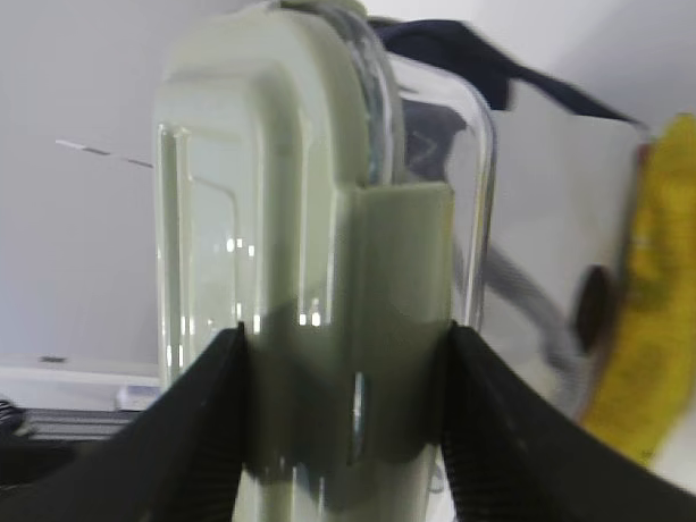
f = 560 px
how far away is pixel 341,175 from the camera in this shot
Pixel 341,175 sits about 8.8 centimeters away.
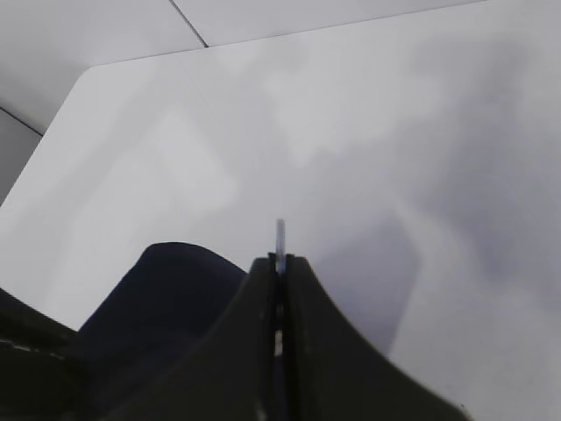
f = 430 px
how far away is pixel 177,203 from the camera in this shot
Pixel 177,203 sits about 48.1 centimeters away.
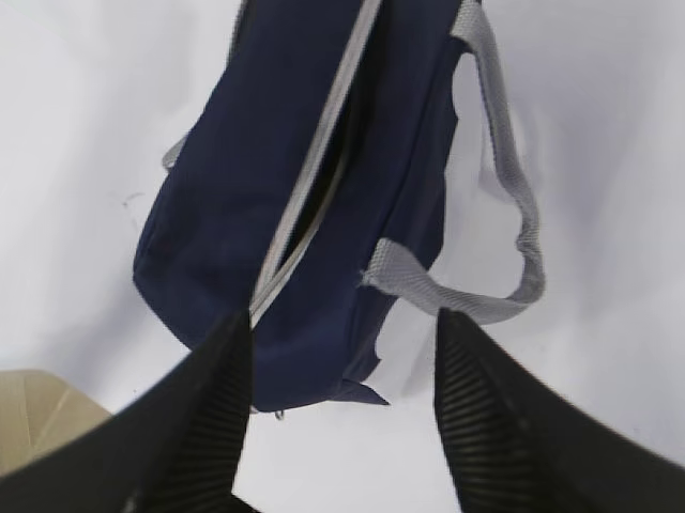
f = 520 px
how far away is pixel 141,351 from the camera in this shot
Pixel 141,351 sits about 42.1 centimeters away.
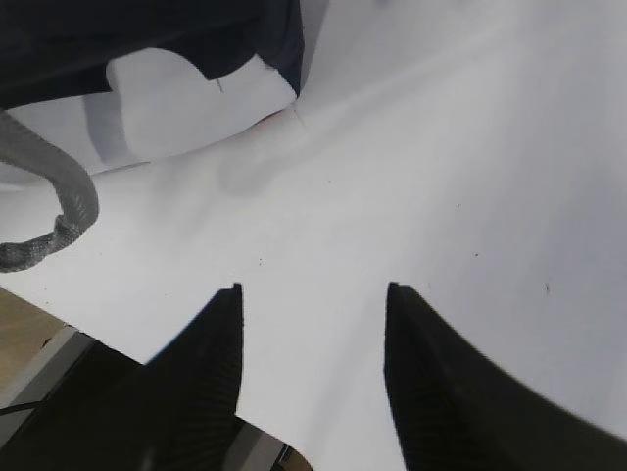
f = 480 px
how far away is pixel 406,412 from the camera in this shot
Pixel 406,412 sits about 10.1 centimeters away.
